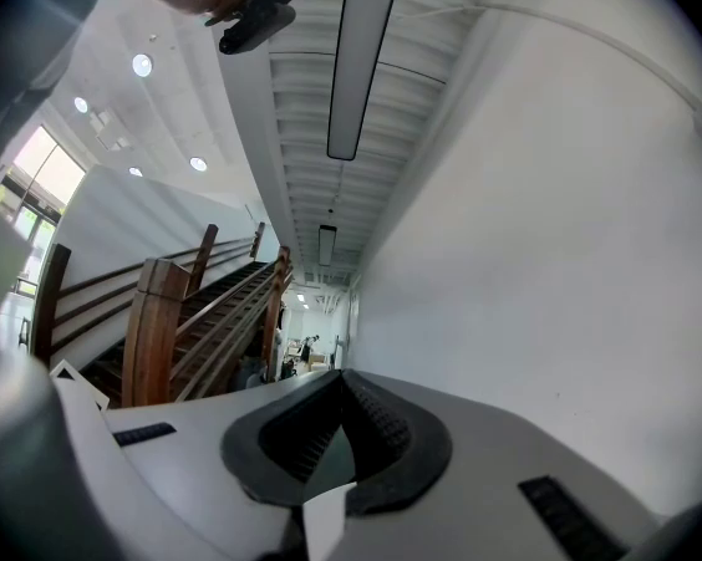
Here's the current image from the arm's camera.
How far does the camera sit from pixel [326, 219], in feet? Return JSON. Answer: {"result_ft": 8.4}
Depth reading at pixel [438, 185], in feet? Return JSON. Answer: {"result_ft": 3.2}
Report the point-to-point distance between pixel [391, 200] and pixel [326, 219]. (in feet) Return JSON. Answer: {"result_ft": 3.3}
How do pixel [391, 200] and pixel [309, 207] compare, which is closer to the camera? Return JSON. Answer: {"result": "pixel [391, 200]"}
